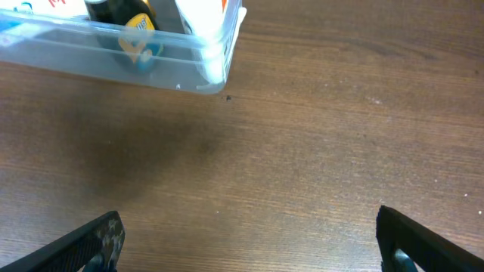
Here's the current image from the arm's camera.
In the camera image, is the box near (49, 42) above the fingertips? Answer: yes
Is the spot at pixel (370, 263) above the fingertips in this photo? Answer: no
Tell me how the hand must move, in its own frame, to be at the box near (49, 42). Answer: 6.9 inches left, 2.2 inches up, 6.5 inches forward
